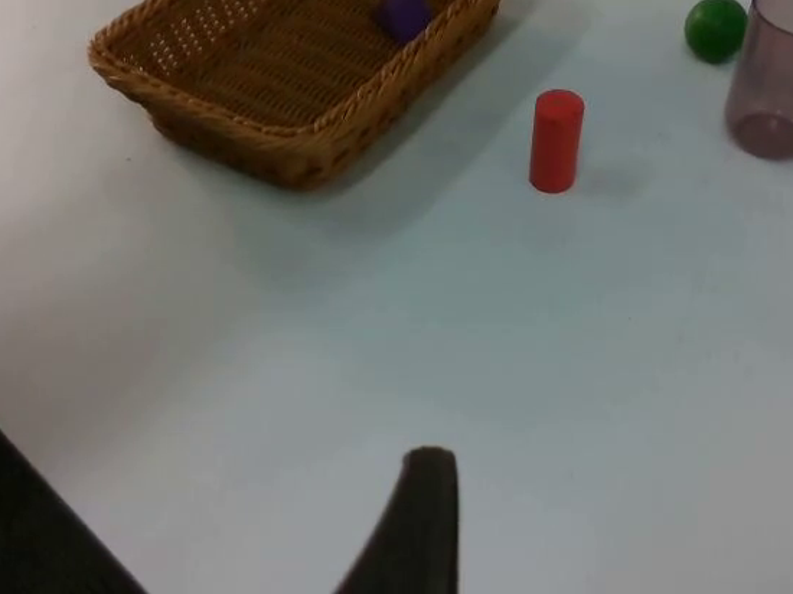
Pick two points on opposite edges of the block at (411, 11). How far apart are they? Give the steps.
True span ≈ 4.0 cm
Opposite edges: (382, 30), (428, 0)
Apparent span = sqrt((428 - 382)^2 + (30 - 0)^2) = 55 px
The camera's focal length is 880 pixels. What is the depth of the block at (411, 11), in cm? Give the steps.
Distance = focal length * true span / apparent span = 880 * 4.0 / 55 = 64.0 cm
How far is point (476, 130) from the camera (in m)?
0.606
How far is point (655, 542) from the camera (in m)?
0.408
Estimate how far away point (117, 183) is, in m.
0.579
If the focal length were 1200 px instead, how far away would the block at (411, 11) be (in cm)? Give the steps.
Distance = focal length * true span / apparent span = 1200 * 4.0 / 55 = 87.3 cm
